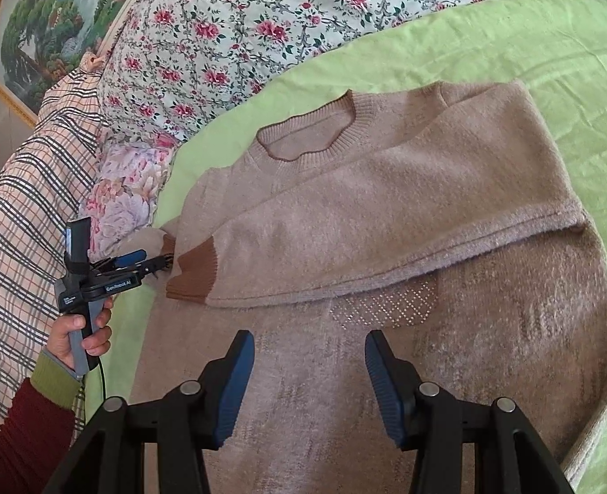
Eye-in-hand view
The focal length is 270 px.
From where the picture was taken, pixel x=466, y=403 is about 6.7 cm away.
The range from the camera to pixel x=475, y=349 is 11.4 cm.
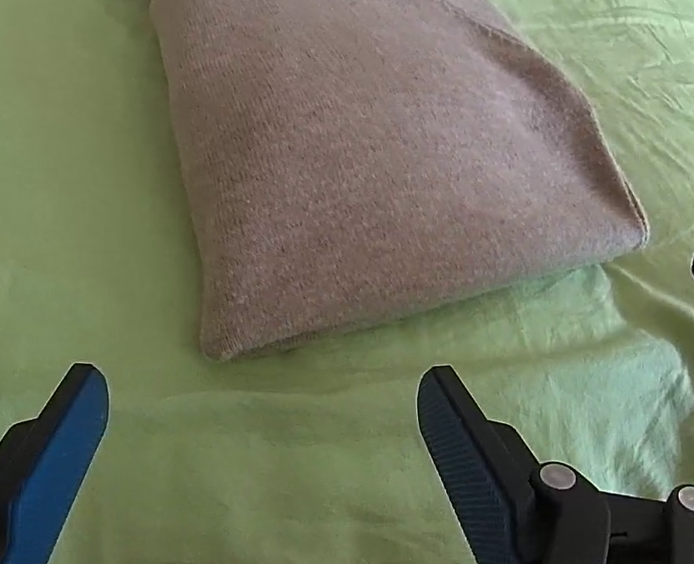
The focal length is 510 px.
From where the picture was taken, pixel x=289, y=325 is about 17.4 cm away.
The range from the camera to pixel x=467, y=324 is 22.2 cm.
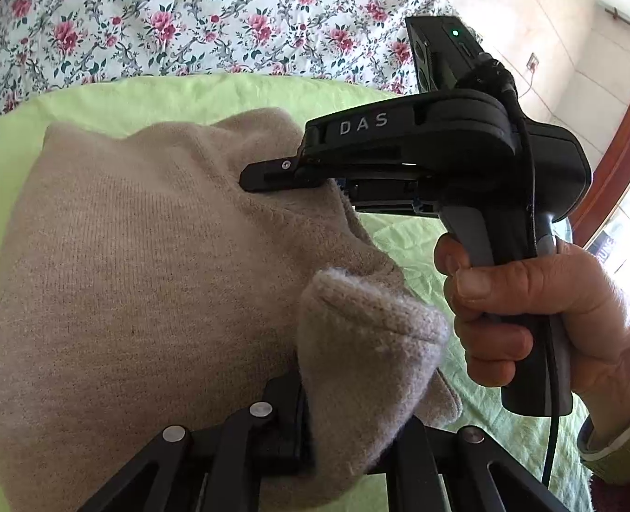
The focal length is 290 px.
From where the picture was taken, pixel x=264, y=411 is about 7.2 cm away.
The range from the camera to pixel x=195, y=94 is 27.9 cm.
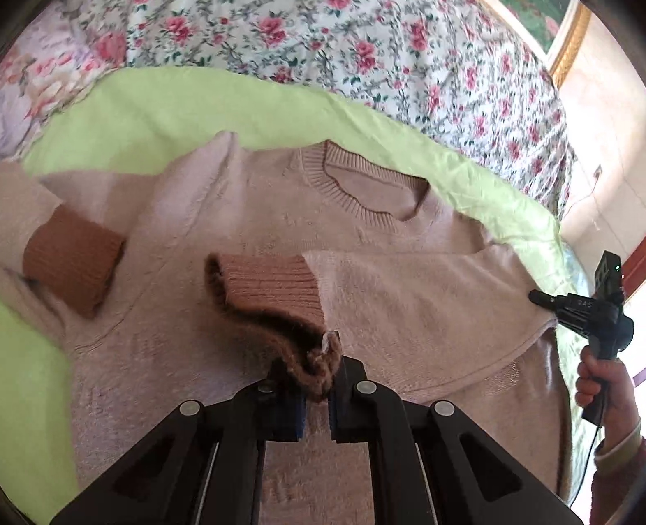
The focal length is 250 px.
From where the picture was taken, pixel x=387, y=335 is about 16.0 cm away.
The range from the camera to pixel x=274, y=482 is 9.5 cm.
